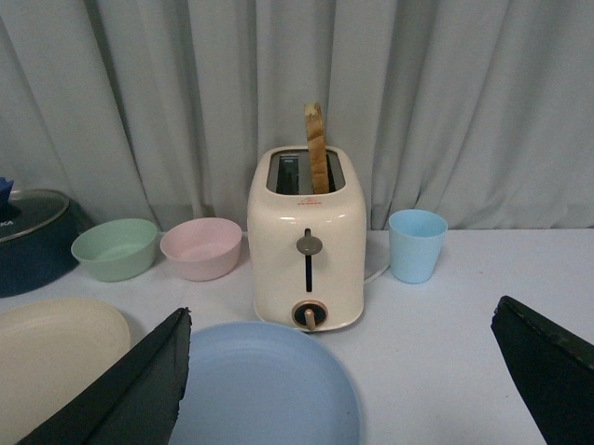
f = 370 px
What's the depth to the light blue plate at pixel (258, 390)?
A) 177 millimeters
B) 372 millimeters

B

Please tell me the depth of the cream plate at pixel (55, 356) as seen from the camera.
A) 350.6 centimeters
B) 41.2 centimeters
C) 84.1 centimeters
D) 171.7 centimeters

B

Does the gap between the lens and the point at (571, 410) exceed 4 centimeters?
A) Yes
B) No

A

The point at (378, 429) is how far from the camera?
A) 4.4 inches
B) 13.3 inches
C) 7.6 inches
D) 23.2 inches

B

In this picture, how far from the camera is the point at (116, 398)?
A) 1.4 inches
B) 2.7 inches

B

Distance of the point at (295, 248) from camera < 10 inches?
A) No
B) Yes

A

